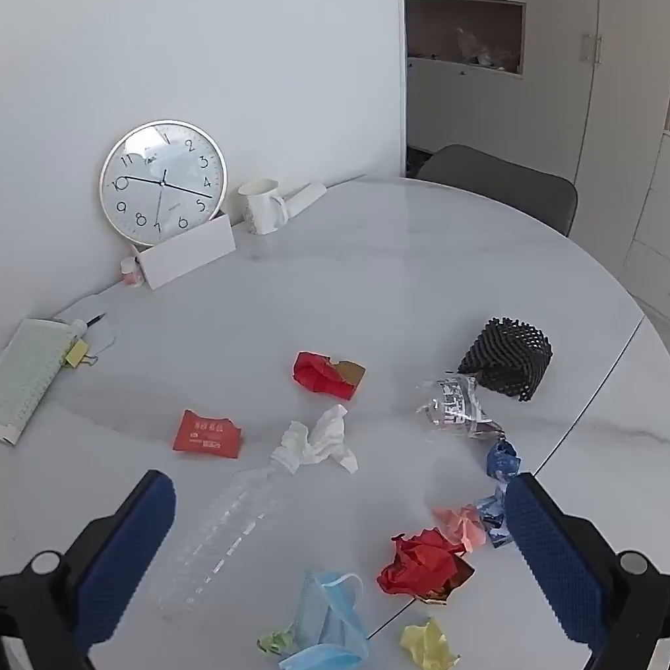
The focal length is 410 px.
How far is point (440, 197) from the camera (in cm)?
91.3
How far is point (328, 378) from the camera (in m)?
0.51
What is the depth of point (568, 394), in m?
0.50
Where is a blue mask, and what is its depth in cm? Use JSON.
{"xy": [326, 628], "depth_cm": 32.7}
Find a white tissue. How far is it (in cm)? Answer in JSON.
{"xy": [297, 450], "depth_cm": 44.7}
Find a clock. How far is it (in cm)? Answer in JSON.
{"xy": [161, 184], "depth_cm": 66.1}
